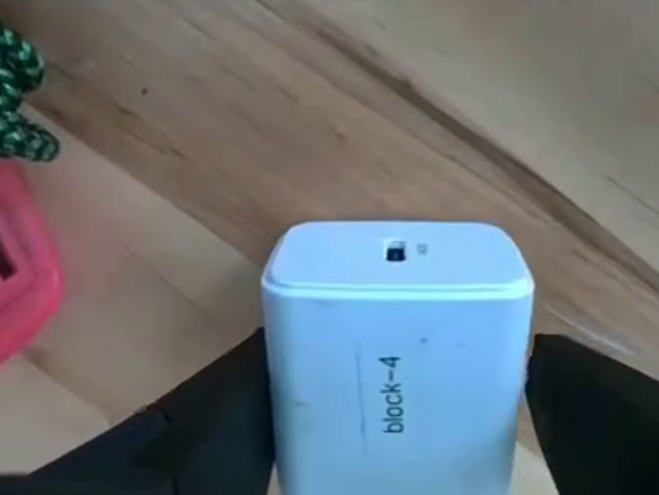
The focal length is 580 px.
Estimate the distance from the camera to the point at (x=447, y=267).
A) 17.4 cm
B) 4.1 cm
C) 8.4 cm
C
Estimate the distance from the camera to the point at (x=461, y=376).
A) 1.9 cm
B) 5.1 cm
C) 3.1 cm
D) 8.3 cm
D
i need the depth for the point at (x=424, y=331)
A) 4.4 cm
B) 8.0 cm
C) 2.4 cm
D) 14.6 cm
B
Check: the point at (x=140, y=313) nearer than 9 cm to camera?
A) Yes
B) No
B
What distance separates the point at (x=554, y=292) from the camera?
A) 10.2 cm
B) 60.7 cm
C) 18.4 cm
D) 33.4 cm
A
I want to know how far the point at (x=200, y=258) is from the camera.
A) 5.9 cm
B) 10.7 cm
B
